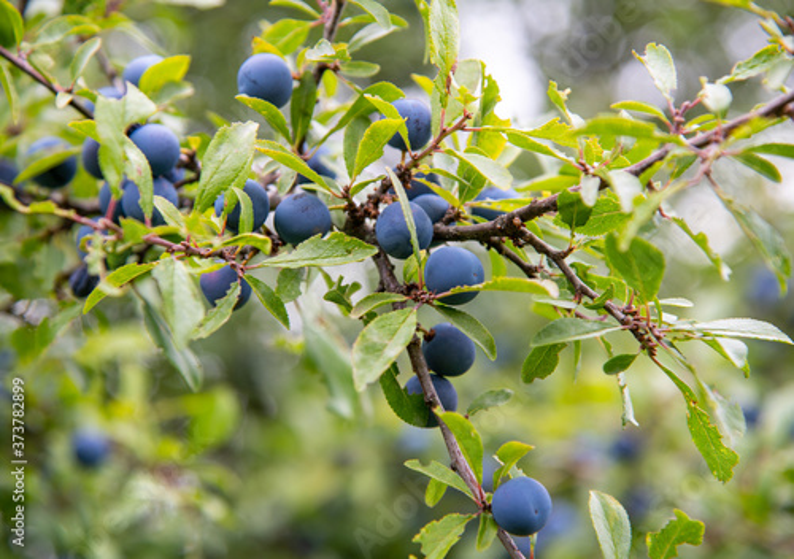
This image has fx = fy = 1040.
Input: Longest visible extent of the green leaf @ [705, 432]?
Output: 1.2 in
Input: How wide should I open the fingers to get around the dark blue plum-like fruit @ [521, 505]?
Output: 0.5 in
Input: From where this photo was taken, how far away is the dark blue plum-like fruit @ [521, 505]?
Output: 8.8 in
